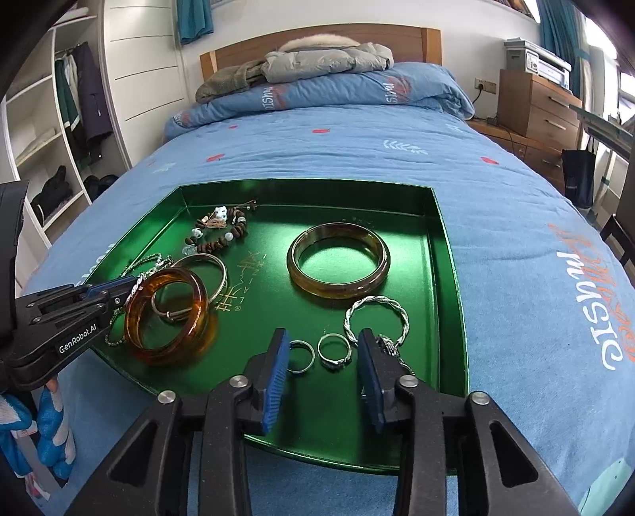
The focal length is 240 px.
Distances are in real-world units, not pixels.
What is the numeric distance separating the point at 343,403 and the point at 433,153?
44.1 centimetres

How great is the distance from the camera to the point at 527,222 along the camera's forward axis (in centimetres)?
21.4

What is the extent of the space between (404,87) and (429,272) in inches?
41.58

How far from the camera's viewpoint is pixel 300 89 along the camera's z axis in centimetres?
85.9

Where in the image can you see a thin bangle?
(206, 274)

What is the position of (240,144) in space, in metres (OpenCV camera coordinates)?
(-0.201, -0.305, 0.511)

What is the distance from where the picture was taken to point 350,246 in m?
0.199

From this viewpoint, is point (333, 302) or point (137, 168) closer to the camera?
point (333, 302)

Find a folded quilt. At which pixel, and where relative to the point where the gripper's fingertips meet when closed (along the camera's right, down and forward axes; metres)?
(337, 91), offset (0.061, -0.810, 0.722)

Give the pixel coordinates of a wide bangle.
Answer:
[337, 262]

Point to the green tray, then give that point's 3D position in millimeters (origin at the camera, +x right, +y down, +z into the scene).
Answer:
[449,254], at (80, -10, 141)

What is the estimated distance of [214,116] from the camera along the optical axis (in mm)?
949

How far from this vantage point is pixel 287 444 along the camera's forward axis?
0.325 feet

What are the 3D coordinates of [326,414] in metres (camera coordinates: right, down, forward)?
(0.001, 0.073, 0.109)

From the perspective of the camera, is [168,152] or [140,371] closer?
[140,371]

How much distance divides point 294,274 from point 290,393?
81 mm

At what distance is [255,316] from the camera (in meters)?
0.156

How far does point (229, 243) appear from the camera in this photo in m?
0.215

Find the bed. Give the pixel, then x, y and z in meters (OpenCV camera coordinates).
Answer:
(397, 159), at (0.122, -0.183, 0.360)

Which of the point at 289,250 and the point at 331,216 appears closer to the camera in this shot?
the point at 289,250

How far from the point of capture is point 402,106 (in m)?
0.847

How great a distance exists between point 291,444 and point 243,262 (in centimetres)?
14.4

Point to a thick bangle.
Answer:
(171, 318)
